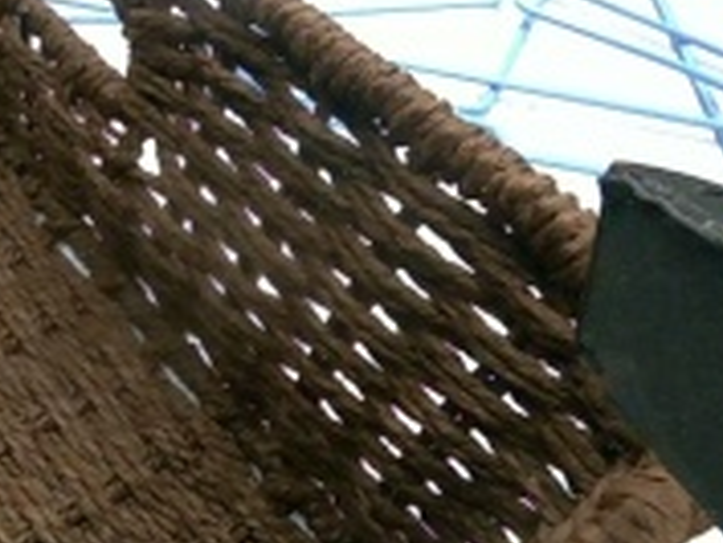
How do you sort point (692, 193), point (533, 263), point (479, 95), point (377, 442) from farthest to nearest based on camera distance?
point (479, 95) → point (377, 442) → point (533, 263) → point (692, 193)

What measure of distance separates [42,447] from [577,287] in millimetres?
140

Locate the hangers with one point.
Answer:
(655, 67)

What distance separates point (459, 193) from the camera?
0.151m

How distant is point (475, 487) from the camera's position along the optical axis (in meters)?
0.172

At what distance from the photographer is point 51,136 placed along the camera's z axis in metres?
0.243

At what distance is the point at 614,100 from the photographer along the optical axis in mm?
387

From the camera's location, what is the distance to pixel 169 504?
21.3cm

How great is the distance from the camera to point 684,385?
0.096 meters

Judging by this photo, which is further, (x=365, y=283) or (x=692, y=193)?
(x=365, y=283)

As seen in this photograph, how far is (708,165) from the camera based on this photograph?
14.69 inches

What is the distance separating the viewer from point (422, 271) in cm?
16.3

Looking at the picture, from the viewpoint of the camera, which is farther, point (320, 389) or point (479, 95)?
point (479, 95)

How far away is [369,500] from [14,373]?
0.100 metres

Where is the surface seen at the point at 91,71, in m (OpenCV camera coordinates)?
(-0.070, -0.052, 0.224)

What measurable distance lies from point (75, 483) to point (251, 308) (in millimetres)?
64

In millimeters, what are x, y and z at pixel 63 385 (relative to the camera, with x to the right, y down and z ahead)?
(-80, 31, 227)
